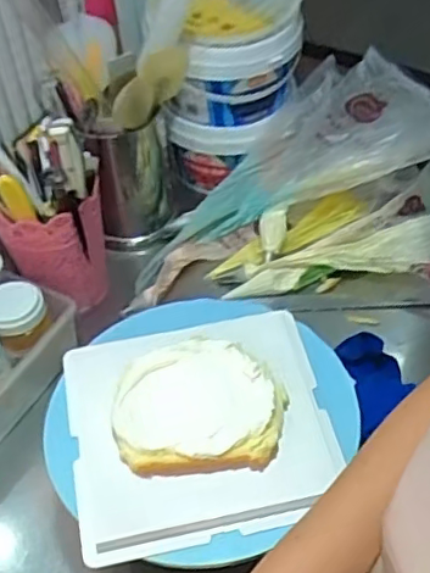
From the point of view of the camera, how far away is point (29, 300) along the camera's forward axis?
80.0 cm

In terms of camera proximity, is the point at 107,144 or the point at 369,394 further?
the point at 107,144

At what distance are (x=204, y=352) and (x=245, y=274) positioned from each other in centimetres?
31.4

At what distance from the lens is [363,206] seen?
1.005 meters

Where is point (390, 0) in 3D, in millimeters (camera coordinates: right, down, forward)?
(282, -449, 1176)

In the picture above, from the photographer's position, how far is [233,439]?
1.900 feet

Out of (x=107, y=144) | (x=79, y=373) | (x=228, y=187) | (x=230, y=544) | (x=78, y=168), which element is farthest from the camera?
(x=228, y=187)

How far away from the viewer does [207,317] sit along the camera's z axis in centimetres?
73.7

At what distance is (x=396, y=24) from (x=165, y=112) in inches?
17.75

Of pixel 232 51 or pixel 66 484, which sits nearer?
pixel 66 484

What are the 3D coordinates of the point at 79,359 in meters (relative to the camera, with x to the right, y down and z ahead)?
(-0.137, 0.074, 0.698)

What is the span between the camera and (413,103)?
91.4cm

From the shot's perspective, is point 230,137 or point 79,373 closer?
point 79,373

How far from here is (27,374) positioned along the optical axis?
2.597 feet

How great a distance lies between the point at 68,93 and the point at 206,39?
8.35 inches

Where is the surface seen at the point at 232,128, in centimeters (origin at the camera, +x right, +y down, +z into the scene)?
(2.5, -21.4, 100.1)

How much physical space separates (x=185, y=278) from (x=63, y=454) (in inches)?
15.22

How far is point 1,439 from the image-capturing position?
788 mm

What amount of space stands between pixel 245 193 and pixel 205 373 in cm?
41.7

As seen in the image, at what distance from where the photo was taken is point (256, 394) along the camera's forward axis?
0.612 m

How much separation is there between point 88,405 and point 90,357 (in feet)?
0.202

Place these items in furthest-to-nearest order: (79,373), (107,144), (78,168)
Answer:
(107,144), (78,168), (79,373)

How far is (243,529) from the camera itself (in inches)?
22.08
